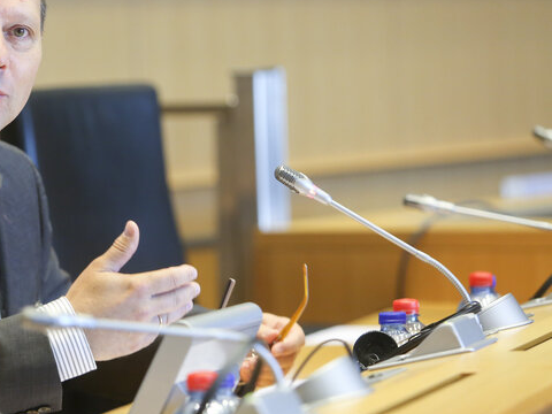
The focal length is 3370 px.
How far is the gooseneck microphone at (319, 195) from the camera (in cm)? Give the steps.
Edges: (276, 168), (468, 293)
True size parallel to the image plane ≈ 22.6 cm
Size in pixels = √((468 - 276)² + (293 - 168)²) = 229 px
Depth = focal length · true size / size in pixels = 3370 · 22.6 / 229 = 332.6 cm
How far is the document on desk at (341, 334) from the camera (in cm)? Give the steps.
Edges: (311, 333), (376, 330)
True size parallel to the image plane ≈ 6.9 cm
Size in pixels = √((376 - 311)² + (333 - 330)²) = 65 px
Depth = focal length · true size / size in pixels = 3370 · 6.9 / 65 = 357.7 cm
